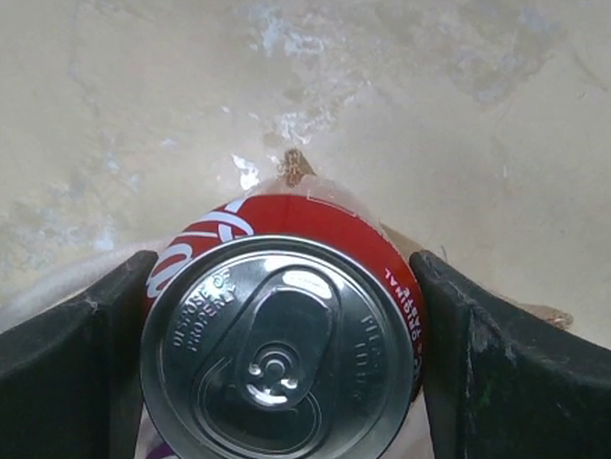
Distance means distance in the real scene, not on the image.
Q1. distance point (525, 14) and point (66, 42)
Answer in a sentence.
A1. The straight-line distance between point (525, 14) and point (66, 42) is 35.7 cm.

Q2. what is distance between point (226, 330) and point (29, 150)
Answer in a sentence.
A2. In the real scene, point (226, 330) and point (29, 150) are separated by 38.9 cm, point to point.

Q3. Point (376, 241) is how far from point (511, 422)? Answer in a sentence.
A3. The estimated distance from point (376, 241) to point (511, 422) is 4.9 cm.

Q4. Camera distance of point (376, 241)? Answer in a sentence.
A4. As far as I can tell, point (376, 241) is 11.9 cm from the camera.

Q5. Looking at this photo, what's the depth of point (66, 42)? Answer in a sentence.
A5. From the viewpoint of this photo, point (66, 42) is 43.4 cm away.

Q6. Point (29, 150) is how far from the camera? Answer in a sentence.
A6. The distance between the lens and point (29, 150) is 42.9 cm.

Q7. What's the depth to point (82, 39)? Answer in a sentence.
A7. The range from the camera to point (82, 39) is 43.3 cm.

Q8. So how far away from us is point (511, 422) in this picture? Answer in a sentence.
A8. Relative to the camera, point (511, 422) sits at a depth of 8.0 cm.

